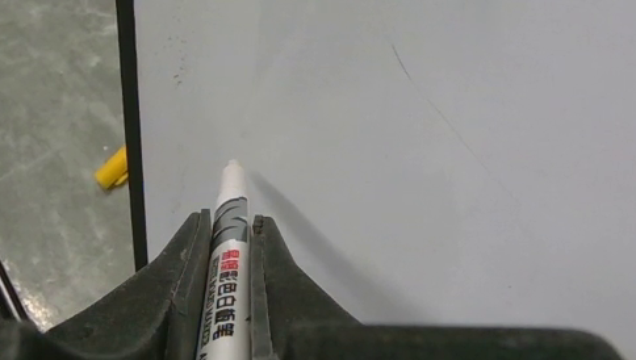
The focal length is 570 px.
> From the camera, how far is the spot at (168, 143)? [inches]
about 7.9 inches
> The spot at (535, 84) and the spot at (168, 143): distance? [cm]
about 12.2 centimeters
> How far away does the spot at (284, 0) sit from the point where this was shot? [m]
about 0.171 meters
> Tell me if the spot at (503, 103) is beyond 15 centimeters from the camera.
yes
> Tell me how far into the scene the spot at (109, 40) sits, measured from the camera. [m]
about 0.349 meters
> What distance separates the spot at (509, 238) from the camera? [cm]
about 20.9 centimeters
